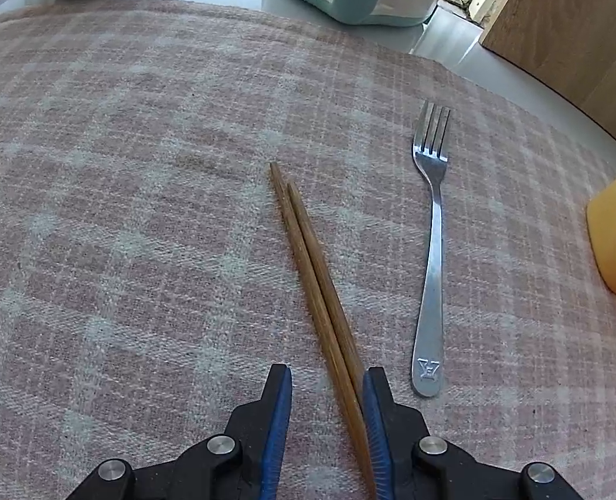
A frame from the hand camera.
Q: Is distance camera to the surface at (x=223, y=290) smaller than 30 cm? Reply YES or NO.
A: YES
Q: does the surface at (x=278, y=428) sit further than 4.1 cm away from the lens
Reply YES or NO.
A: YES
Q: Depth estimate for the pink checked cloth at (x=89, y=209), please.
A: 14.6 cm
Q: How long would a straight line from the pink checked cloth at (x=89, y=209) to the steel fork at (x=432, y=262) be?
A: 16.8 cm
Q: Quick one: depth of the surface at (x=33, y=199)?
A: 14.0 cm
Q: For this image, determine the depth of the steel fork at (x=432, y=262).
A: 17.3 cm
